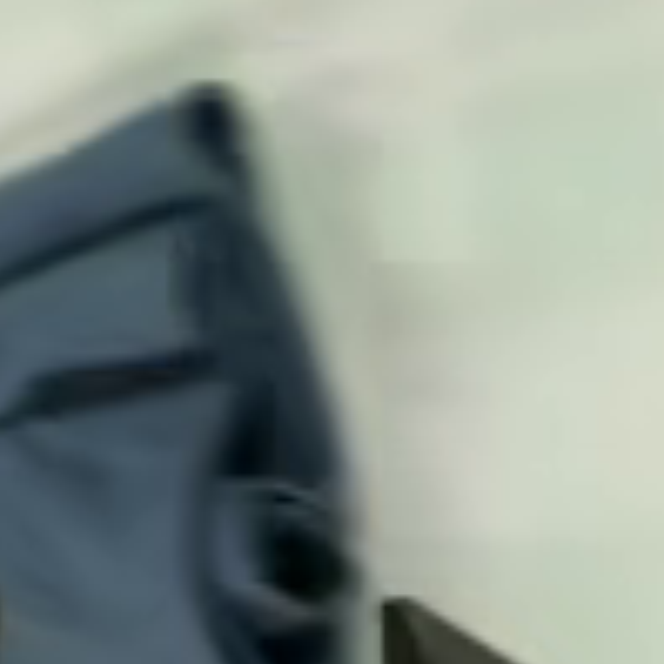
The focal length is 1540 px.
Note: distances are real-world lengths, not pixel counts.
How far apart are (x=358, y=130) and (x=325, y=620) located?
0.10m

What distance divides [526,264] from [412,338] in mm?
27

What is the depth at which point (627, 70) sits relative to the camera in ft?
0.82

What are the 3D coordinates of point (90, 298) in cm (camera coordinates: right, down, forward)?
(-5.0, -0.7, 31.3)

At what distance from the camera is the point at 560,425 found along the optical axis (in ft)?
0.88

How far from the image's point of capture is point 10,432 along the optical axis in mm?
335

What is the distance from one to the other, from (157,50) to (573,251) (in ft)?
0.30

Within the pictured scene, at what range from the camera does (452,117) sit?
26.8cm

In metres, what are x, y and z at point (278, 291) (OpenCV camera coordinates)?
(-0.010, -0.008, 0.295)

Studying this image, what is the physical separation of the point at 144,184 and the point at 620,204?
0.308ft

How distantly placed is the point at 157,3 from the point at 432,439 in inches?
3.89

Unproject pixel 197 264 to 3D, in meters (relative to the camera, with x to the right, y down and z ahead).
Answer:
(-0.026, -0.013, 0.298)

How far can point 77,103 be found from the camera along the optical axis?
12.27 inches

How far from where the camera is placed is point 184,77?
0.30 meters

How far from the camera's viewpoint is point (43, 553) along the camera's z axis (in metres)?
0.34

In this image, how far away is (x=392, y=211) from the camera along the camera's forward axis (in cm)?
27.9

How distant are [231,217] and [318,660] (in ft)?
0.30

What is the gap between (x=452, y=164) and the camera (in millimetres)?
270
